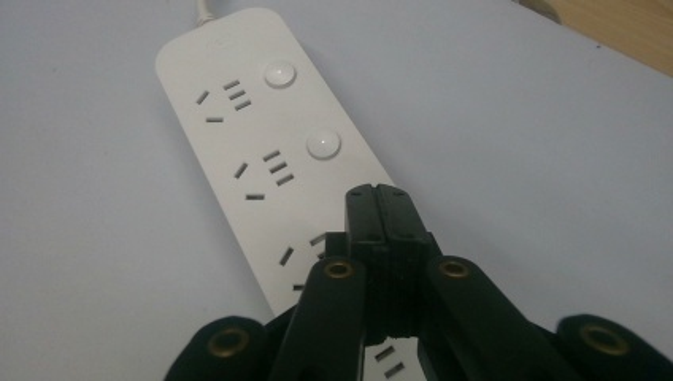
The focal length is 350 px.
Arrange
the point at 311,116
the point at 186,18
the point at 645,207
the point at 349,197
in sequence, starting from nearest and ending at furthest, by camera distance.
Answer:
the point at 349,197 < the point at 311,116 < the point at 645,207 < the point at 186,18

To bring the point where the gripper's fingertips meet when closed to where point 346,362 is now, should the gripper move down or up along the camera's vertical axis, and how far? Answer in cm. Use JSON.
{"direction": "down", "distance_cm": 1.8}

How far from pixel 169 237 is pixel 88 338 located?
0.175 ft

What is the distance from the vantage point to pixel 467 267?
0.230 ft

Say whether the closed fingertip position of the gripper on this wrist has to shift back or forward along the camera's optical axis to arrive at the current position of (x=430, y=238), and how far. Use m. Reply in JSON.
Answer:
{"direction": "back", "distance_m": 0.032}

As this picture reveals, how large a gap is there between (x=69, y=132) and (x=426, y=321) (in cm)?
20.7

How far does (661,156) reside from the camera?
18.7 centimetres

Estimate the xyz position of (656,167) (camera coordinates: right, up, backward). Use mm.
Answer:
(173, 12, -185)

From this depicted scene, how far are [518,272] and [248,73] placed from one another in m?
0.159

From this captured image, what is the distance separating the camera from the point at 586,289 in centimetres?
16.1

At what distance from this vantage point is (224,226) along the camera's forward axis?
0.169 m

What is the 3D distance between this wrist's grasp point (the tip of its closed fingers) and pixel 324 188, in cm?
3.5

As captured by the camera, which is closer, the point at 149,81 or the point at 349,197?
the point at 349,197

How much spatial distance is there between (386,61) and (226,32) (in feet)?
0.301

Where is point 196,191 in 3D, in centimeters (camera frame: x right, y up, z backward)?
(-7.1, -0.1, -17.5)

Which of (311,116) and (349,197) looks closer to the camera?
(349,197)

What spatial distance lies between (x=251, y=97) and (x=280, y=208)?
0.182 feet

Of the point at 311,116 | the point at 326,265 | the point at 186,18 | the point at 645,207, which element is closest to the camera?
the point at 326,265

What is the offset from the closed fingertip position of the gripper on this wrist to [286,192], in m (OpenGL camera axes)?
(-0.029, 0.005, -0.031)

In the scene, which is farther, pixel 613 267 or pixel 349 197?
pixel 613 267

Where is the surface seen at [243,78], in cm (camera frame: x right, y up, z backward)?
(-4.3, 5.3, -16.2)

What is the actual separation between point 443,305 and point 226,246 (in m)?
0.127

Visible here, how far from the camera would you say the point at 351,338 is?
5.3 cm

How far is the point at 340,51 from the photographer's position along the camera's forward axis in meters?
0.208

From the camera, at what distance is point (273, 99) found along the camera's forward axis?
15.9 cm

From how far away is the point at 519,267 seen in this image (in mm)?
165

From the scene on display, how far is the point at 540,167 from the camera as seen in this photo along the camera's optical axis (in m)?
0.184
